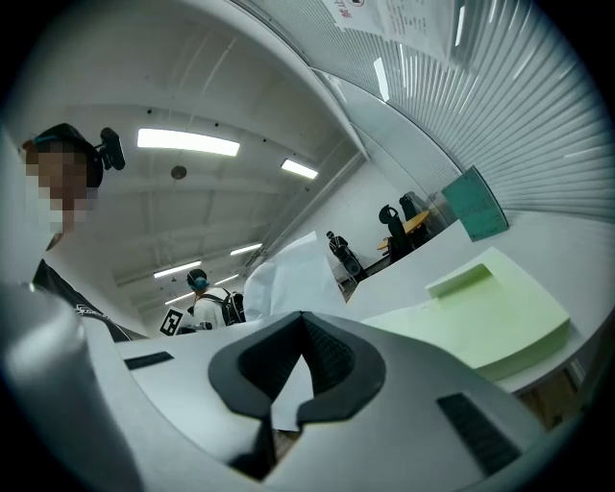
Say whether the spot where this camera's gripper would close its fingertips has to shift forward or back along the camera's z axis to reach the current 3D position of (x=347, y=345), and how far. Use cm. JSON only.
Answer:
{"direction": "back", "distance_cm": 4.4}

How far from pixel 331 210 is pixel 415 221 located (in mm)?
3158

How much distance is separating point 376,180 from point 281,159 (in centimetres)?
276.2

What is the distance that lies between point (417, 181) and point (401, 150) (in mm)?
523

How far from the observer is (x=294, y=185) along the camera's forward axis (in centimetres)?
468.5

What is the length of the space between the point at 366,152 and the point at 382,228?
2141 millimetres

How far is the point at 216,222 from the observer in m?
3.946

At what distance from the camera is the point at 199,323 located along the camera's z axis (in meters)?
0.248

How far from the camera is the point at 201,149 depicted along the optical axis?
1.324 meters

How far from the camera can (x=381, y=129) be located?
1105mm

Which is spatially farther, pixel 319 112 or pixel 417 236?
pixel 319 112

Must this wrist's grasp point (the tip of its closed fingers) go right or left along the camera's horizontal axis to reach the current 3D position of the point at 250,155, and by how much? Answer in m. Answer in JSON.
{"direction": "left", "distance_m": 1.257}

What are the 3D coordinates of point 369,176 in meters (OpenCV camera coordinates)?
(1.881, -1.975, 3.962)

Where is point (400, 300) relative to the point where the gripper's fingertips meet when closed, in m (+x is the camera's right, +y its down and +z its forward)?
(0.403, 0.194, 0.425)

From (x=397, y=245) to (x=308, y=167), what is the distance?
8.425ft

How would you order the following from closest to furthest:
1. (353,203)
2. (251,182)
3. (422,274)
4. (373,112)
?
(422,274) < (373,112) < (251,182) < (353,203)

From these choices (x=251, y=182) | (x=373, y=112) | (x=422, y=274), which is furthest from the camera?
(x=251, y=182)

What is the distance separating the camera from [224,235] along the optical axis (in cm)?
465.7

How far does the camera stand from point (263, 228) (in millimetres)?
5856

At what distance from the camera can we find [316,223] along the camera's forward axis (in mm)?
5195

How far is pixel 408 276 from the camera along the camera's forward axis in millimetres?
665

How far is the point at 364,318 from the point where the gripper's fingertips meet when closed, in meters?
0.641

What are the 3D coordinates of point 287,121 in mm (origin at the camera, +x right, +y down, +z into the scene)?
(-402, -2546, 2547)

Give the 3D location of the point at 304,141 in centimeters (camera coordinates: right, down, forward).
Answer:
(-6.9, -256.1, 328.9)

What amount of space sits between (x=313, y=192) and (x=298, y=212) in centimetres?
89.7

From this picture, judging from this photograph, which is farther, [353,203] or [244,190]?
[353,203]

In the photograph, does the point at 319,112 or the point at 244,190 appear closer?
the point at 319,112
